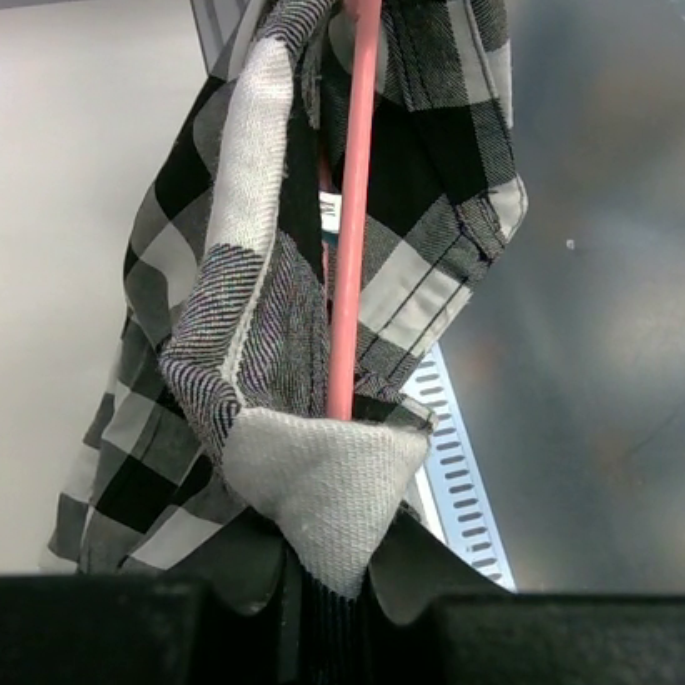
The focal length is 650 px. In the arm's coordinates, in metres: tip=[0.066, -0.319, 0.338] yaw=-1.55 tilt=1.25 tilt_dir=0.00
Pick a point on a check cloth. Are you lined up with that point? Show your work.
Check cloth: pixel (209, 429)
Where the gripper would land, going straight down: (327, 464)
Offset right in the picture: about -0.020 m
Offset up in the picture: about -0.009 m (as if seen from straight overhead; perspective puts the point's pixel above the landing spot)
Picture right, in the arm's axes = (cos(yaw), sin(yaw)) = (cos(-1.55), sin(-1.55)) = (0.021, -1.000)
Picture up, in the arm's axes = (-sin(yaw), cos(yaw)) = (1.000, 0.021)
Move = offset right * picture right + offset up * picture up = -0.020 * (0.021, -1.000) + (-0.009) * (1.000, 0.021) = (-0.009, 0.020) m
New position = tip + move = (0.066, -0.319) + (-0.009, 0.020) = (0.057, -0.299) m
Distance to move = sqrt((-0.009)^2 + 0.020^2) = 0.022 m
Lined up (within 0.02 m)? 0.022 >= 0.02, so no
